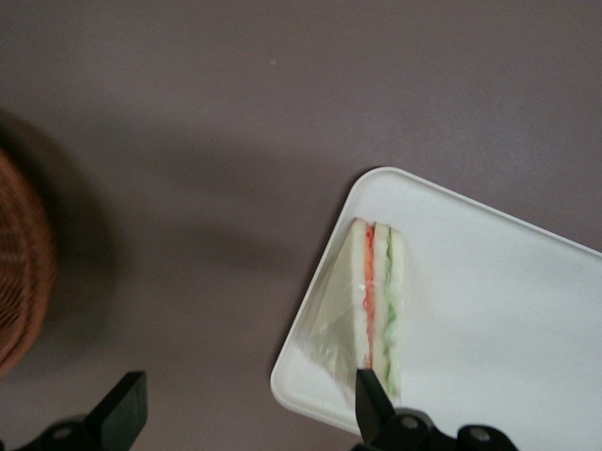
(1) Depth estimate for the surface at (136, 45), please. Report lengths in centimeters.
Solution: roughly 31.7 centimeters
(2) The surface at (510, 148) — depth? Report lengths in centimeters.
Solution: roughly 32.1 centimeters
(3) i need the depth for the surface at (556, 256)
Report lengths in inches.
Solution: roughly 13.4 inches
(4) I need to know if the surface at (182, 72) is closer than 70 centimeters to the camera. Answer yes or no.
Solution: yes
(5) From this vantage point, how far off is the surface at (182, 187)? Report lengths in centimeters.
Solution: roughly 34.3 centimeters
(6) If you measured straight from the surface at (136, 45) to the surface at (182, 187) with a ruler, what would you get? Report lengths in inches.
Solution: roughly 5.0 inches
